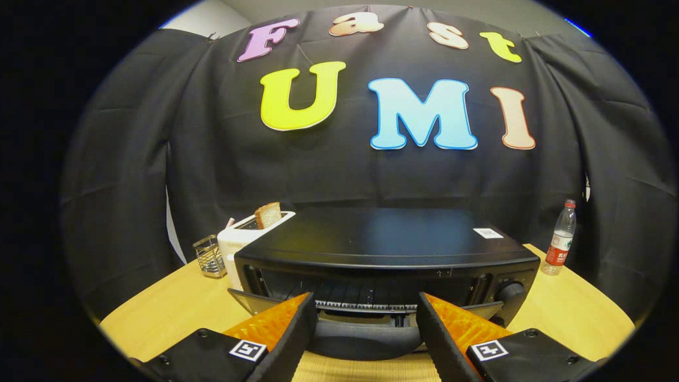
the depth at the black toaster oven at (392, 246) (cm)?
The black toaster oven at (392, 246) sits about 20.8cm away.
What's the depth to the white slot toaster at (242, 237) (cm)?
About 33.2cm.
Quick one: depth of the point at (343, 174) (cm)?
Close to 66.1cm.
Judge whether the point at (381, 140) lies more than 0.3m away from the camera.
yes
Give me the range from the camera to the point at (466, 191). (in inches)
Looks like 23.6in.
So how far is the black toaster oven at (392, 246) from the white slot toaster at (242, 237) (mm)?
Looks like 255mm.
